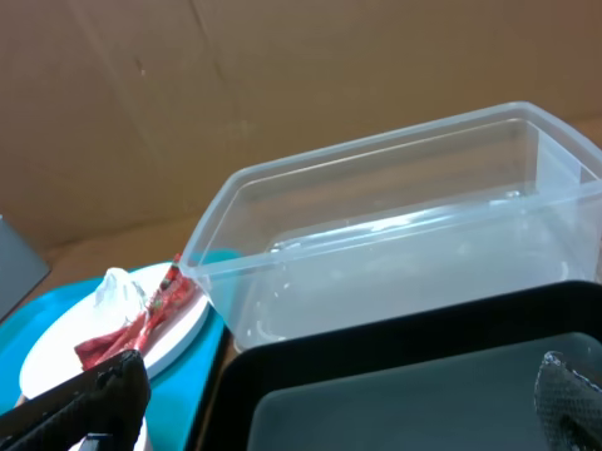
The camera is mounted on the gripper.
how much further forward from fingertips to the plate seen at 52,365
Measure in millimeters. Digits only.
224
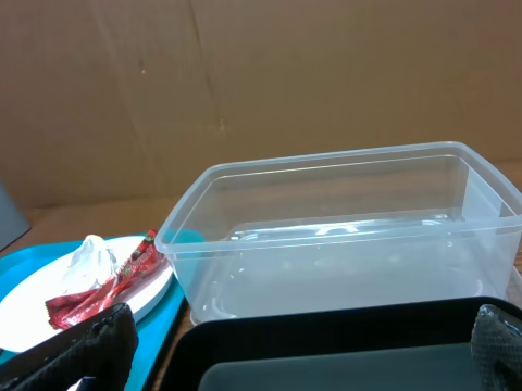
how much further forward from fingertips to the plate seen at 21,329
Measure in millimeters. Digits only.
193
